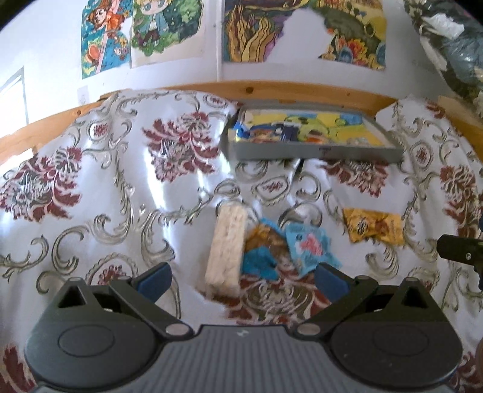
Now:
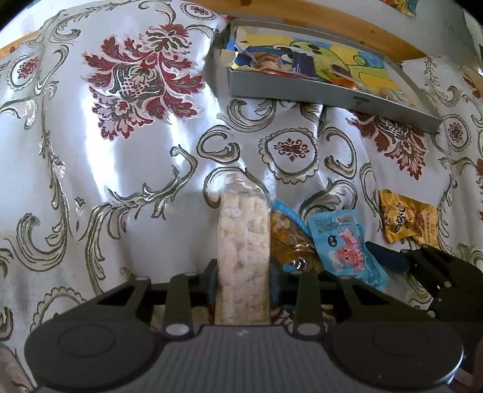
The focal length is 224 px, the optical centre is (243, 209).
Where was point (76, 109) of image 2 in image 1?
[141, 161]
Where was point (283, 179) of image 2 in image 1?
[265, 204]
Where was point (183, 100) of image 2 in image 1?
[206, 163]
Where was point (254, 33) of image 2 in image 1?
[258, 115]
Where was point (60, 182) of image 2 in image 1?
[130, 197]
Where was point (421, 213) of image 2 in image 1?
[385, 220]
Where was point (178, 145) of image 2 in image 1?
[202, 187]
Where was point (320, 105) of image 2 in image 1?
[298, 159]
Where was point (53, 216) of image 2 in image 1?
[121, 218]
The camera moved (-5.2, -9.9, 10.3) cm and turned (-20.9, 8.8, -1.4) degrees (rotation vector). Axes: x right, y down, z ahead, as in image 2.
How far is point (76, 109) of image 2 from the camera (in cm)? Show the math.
Same point in image 1: (141, 161)
Lens distortion: too large to triangulate
Estimated depth: about 15.4 cm
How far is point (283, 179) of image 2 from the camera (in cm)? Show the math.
Same point in image 1: (265, 204)
Lens distortion: small
Without the rotation = (265, 204) rotated by (20.9, -8.8, 1.4) degrees = (232, 118)
Disparity in y = 118 - 179 = -61 px
Pixels from centre = 118 - 209 = -91 px
Depth = (focal length * move down - pixels from centre * move ahead) / disparity = (224 * (-9.9) - (-91) * 10.3) / (-61) = (-2217.6 - (-937.3)) / (-61) = -1280.3 / (-61) = 21.0 cm
